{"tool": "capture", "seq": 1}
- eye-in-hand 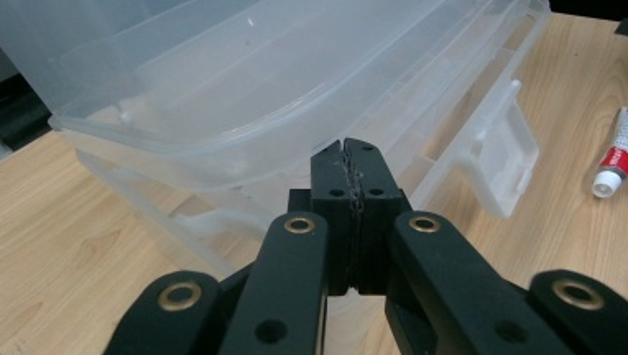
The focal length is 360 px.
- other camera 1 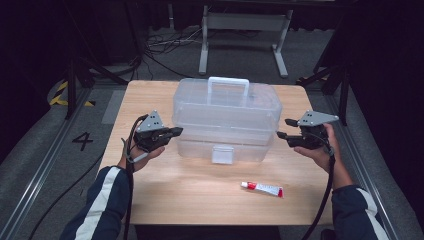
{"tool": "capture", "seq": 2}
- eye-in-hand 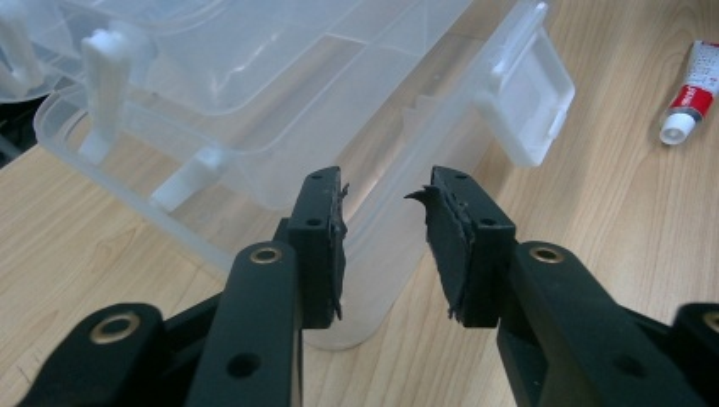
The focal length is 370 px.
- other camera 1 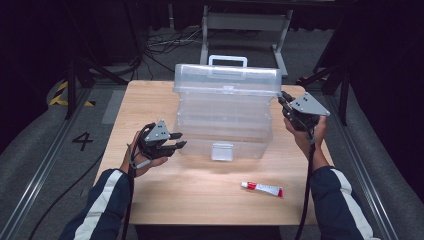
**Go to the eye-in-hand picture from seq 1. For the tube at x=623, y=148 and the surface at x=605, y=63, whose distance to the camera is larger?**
surface at x=605, y=63

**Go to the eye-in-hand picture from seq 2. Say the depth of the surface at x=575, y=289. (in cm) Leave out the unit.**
6.4

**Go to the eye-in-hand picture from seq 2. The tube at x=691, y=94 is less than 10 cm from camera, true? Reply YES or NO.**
NO

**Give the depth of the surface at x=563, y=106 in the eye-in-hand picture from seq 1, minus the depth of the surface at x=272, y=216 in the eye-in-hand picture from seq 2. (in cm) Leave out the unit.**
9.2

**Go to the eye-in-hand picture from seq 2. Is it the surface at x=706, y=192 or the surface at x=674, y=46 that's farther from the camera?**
surface at x=674, y=46

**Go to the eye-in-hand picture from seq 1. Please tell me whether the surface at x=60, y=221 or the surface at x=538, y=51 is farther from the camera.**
surface at x=538, y=51

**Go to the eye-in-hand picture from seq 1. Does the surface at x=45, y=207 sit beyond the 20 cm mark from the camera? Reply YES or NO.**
YES

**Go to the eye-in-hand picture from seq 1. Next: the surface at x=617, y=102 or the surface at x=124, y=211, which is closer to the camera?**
surface at x=124, y=211

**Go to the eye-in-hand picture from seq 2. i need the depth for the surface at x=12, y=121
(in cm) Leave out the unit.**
158.7

